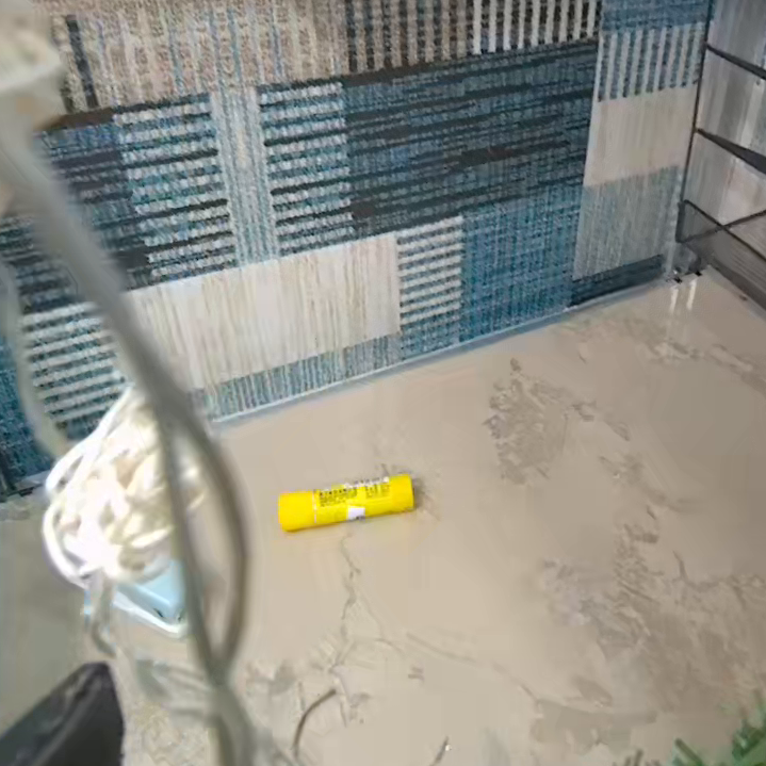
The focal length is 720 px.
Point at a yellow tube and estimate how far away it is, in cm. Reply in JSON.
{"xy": [344, 503], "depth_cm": 53.3}
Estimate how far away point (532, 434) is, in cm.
61.8
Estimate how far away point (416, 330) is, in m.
0.752
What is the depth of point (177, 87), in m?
0.530
